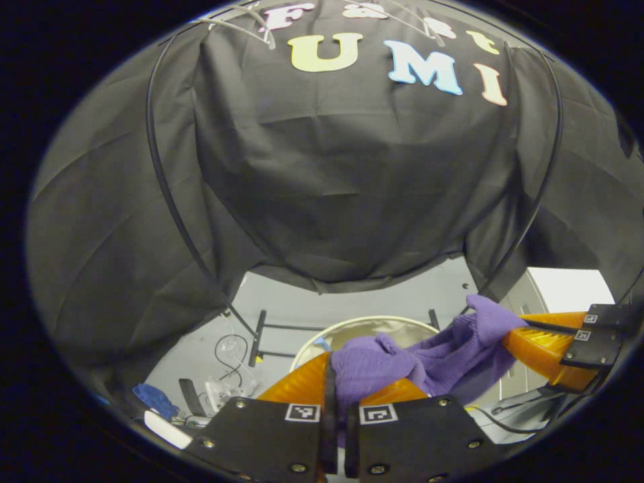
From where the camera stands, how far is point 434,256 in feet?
3.307

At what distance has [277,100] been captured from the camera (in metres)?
0.618

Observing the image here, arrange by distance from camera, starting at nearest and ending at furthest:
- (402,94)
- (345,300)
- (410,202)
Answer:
1. (402,94)
2. (410,202)
3. (345,300)

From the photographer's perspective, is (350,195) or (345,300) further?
(345,300)

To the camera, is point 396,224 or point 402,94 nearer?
point 402,94

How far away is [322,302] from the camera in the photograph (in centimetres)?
100.7

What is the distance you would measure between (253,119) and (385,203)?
0.648 metres

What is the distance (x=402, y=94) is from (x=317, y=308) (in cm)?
107.8

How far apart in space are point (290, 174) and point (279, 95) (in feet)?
1.189

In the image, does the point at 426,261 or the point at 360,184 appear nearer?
the point at 360,184

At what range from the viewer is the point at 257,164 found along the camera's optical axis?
30.54 inches

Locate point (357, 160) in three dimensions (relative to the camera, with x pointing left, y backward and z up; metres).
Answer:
(-0.122, -0.711, 0.329)

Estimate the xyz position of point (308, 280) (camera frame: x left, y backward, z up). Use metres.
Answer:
(0.074, -1.112, -0.230)

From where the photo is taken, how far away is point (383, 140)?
0.642 meters

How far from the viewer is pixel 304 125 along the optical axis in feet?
2.215

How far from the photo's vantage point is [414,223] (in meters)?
0.859

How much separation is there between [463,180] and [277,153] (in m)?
0.762

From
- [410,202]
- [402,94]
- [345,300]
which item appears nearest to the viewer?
[402,94]

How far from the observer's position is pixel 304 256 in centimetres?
104.1

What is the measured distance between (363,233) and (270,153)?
54.1 cm

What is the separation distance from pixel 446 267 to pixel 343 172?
35.44 inches

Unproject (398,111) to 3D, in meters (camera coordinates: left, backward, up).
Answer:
(-0.251, -0.577, 0.514)

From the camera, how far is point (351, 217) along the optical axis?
86.2 cm
